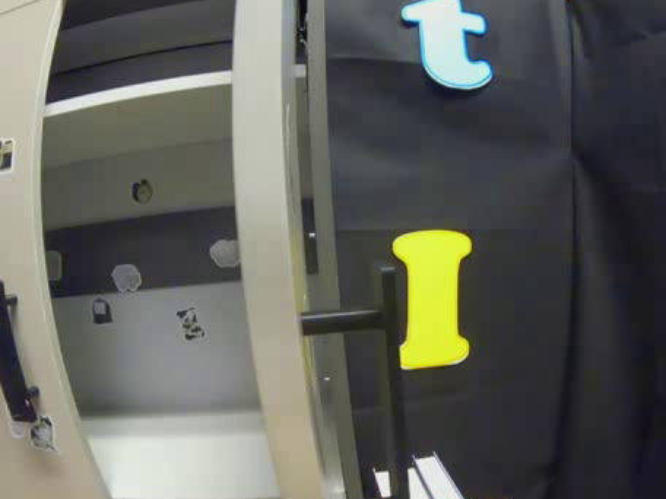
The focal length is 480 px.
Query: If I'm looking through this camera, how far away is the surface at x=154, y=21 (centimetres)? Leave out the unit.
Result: 55.2
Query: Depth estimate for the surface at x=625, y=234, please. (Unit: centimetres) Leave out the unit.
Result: 84.1
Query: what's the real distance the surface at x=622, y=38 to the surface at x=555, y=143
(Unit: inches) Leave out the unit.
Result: 13.8
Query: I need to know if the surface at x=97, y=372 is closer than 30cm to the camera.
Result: nope
